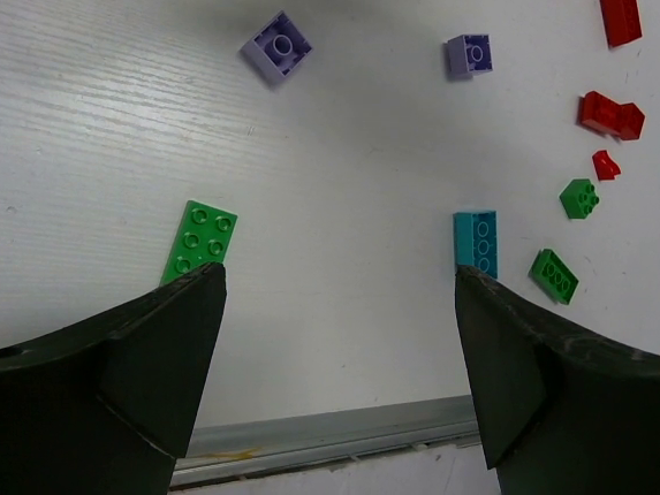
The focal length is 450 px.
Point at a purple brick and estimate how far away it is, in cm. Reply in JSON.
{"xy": [469, 51], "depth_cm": 38.3}
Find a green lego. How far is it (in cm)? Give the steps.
Pixel: (205, 230)
Edges: (175, 241), (223, 257)
Span in the image = √((223 - 175)² + (257 - 241)²) = 51 px
Actual span ≈ 3.1 cm
Depth = focal length · actual span / span in the image = 450 · 3.1 / 51 = 27.4 cm
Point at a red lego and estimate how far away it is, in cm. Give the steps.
Pixel: (620, 8)
Edges: (604, 17), (638, 11)
Span in the image = √((638 - 604)² + (17 - 11)²) = 35 px
Actual span ≈ 4.0 cm
Depth = focal length · actual span / span in the image = 450 · 4.0 / 35 = 51.4 cm
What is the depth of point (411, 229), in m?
0.384
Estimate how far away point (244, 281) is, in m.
0.310
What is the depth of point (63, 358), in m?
0.071
